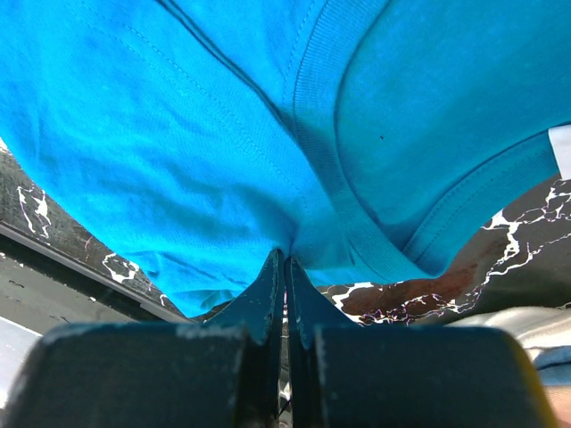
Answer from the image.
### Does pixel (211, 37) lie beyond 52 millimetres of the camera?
Yes

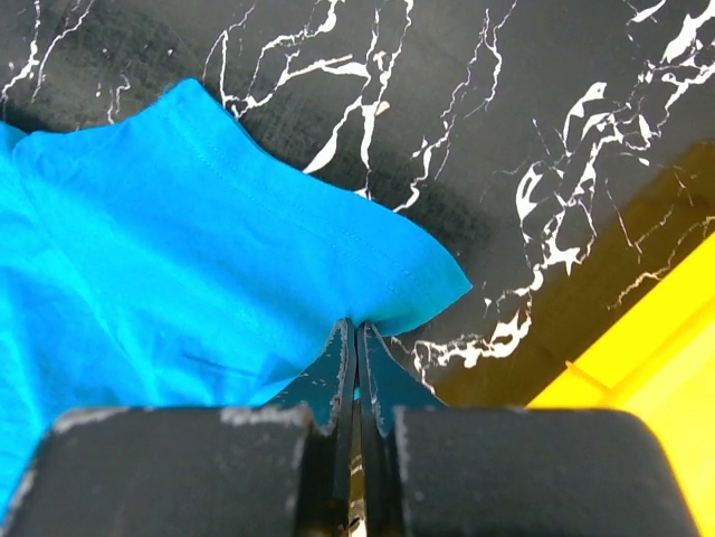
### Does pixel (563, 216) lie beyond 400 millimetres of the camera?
No

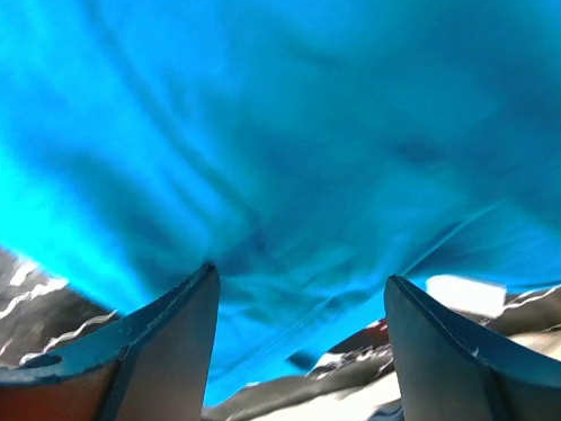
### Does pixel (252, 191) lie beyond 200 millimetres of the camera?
No

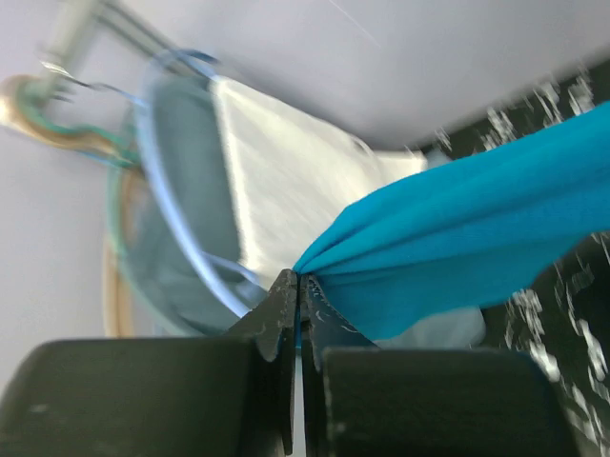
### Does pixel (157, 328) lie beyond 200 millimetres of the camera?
Yes

